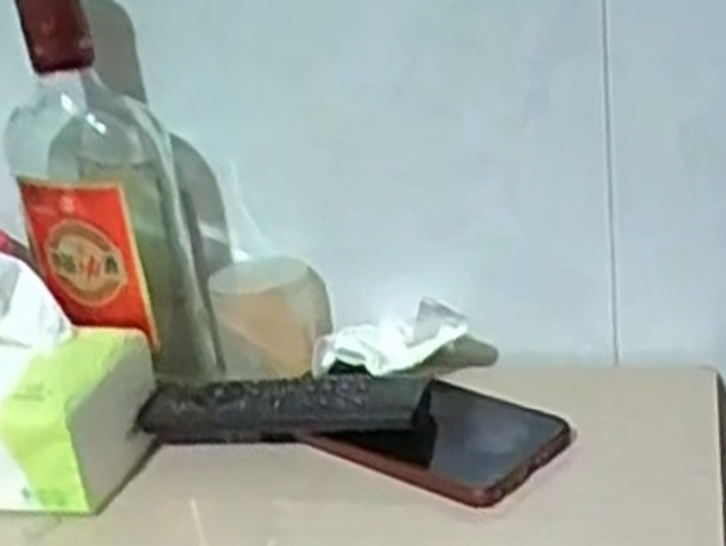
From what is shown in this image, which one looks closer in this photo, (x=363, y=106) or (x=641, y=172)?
(x=641, y=172)

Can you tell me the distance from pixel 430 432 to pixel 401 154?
0.188 meters

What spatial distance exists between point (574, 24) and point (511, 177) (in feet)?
0.398

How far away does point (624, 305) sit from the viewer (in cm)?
70.6

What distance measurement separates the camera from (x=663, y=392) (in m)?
0.664

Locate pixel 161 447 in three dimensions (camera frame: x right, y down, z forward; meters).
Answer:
(-0.106, 0.093, 0.658)

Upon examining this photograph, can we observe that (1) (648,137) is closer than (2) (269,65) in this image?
Yes

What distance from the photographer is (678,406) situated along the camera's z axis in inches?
25.79

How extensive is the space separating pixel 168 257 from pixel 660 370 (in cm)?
28.2

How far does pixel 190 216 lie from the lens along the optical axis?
2.321 ft

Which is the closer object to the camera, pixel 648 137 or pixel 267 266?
pixel 648 137

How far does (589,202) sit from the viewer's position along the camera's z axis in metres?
0.675

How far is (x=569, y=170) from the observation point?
2.173 feet

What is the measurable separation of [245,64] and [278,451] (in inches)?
10.05

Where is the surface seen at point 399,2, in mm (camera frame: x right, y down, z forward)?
(21, -147, 679)

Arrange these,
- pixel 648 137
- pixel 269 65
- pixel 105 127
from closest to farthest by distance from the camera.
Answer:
pixel 648 137
pixel 105 127
pixel 269 65

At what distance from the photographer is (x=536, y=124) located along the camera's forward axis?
654 mm

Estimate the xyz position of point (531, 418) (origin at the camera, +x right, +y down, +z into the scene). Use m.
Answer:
(0.086, 0.075, 0.625)

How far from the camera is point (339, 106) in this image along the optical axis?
2.450 feet

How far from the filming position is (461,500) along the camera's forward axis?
577mm

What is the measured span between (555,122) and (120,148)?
0.786ft

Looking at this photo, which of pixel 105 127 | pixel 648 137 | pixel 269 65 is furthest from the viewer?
pixel 269 65

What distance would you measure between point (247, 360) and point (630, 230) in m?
0.228
